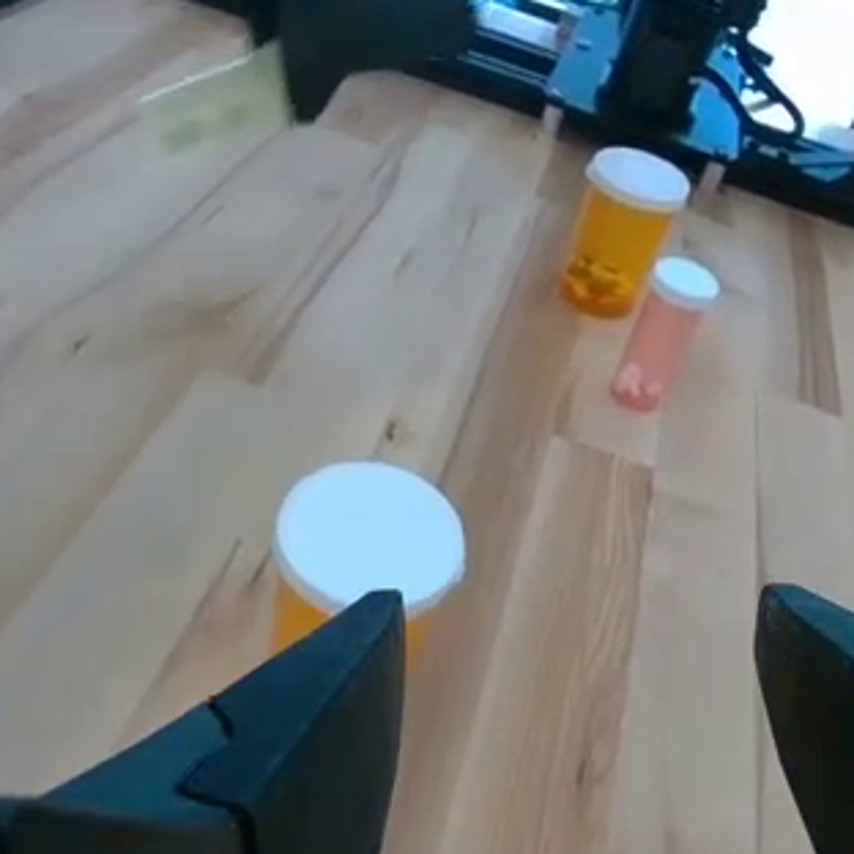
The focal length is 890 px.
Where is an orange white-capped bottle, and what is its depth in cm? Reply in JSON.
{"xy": [359, 554], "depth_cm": 20.6}
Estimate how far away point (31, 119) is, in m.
0.420
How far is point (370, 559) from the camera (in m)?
0.206
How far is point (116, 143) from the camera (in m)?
0.424
